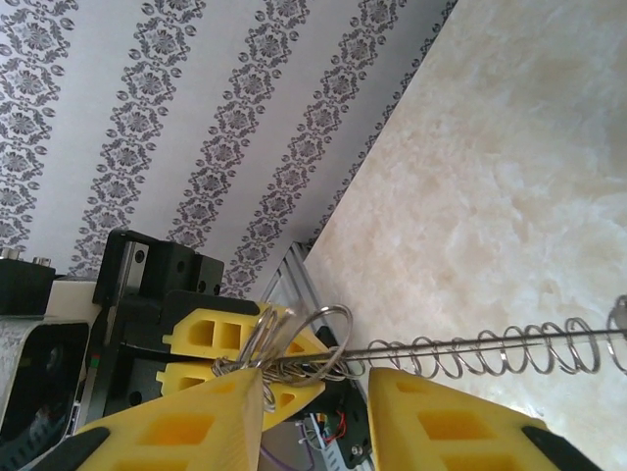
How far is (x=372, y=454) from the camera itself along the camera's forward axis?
0.482m

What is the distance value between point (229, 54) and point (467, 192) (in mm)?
384

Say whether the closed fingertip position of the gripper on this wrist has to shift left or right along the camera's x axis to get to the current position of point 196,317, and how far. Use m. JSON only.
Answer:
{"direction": "left", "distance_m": 0.049}

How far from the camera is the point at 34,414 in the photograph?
0.363 feet

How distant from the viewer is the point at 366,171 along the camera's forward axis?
0.636 meters

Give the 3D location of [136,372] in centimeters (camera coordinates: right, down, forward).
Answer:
(-7.2, 5.4, 15.6)

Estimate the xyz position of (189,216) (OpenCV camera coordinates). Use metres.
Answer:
(-0.220, -0.041, 0.682)

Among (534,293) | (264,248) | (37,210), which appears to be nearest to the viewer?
(534,293)

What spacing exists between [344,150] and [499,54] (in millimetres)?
303

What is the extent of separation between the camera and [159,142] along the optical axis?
0.594m

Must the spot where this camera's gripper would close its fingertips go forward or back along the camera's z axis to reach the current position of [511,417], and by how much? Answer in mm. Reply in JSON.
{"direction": "back", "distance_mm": 27}

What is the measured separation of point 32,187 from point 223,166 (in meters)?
0.284

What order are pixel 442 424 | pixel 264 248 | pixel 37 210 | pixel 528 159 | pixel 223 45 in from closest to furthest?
pixel 442 424 < pixel 528 159 < pixel 223 45 < pixel 37 210 < pixel 264 248

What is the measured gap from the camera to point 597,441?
11.68 inches

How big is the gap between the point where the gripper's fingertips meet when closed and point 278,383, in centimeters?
6.5

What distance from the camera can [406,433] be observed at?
0.204ft

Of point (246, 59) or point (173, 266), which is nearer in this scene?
point (173, 266)

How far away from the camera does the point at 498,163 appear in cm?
42.9

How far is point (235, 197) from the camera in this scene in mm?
691

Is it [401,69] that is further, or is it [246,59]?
[401,69]

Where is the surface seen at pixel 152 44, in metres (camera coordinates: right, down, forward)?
(-0.219, -0.264, 0.517)

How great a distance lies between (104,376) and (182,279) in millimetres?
57

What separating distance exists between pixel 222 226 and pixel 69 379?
59.6 cm

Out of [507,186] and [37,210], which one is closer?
[507,186]

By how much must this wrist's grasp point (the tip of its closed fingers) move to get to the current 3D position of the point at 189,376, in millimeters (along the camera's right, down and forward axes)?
(-50, 19, 60)

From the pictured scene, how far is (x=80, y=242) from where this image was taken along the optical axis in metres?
0.643

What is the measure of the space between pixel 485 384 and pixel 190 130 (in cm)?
52.6
